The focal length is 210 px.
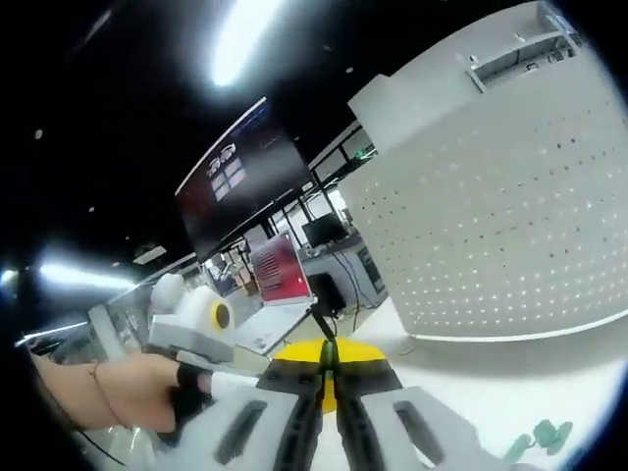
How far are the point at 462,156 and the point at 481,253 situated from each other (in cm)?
13.7

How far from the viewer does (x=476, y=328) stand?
276 millimetres

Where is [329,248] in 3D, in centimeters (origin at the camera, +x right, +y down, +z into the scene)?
(3.0, 10.4, 287.6)

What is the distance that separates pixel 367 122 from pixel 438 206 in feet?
9.512

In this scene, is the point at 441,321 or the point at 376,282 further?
the point at 376,282

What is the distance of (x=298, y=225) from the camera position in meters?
5.891

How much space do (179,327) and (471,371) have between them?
395 mm

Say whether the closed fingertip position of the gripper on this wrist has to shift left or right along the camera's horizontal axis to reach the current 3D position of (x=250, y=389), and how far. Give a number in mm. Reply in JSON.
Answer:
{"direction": "left", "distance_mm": 37}

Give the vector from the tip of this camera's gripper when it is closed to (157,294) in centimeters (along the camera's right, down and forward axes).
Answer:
(-16.3, -0.7, 0.7)

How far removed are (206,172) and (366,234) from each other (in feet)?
2.097

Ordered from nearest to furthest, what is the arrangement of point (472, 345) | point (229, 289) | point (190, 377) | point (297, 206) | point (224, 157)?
point (190, 377) → point (472, 345) → point (224, 157) → point (229, 289) → point (297, 206)

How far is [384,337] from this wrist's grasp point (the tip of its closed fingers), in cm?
41.3

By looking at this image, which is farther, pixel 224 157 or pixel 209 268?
pixel 209 268

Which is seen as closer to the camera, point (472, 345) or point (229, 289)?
point (472, 345)

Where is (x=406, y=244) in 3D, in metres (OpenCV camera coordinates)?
(0.134, 0.006, 0.331)

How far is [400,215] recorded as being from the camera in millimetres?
317

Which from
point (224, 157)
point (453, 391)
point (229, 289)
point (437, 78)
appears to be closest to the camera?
point (453, 391)

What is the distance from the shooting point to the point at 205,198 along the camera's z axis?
26.71 inches

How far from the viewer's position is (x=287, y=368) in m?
0.071

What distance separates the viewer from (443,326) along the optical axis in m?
0.333

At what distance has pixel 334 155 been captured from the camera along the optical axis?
4167mm

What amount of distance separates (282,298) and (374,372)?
0.730 metres

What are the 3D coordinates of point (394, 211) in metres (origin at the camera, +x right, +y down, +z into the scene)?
(0.109, -0.048, 0.321)

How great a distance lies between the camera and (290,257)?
676mm

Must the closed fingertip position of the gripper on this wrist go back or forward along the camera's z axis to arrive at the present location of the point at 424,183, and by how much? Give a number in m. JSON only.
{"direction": "forward", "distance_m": 0.136}

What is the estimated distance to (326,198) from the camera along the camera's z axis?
4.907 m

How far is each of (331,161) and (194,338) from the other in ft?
14.933
